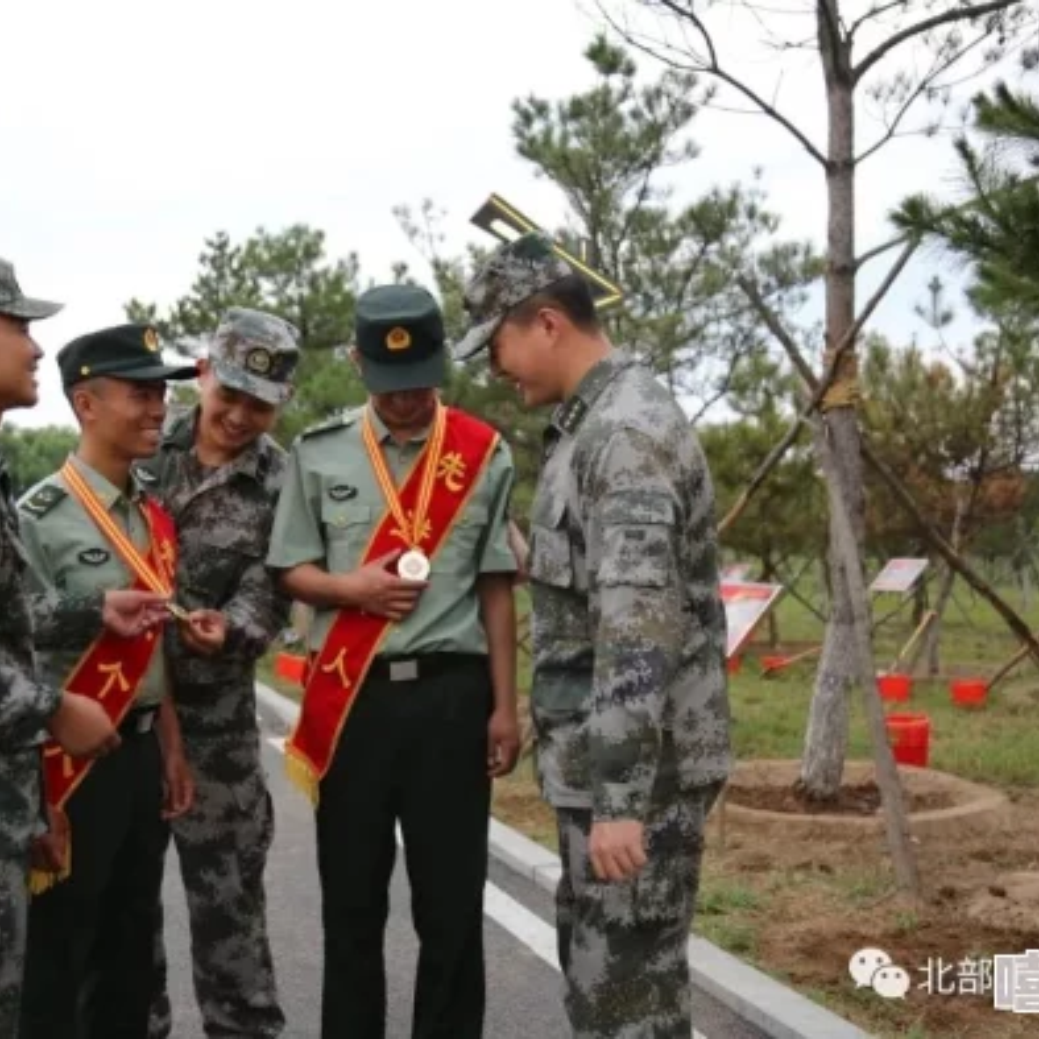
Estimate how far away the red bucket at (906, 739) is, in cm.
841.4
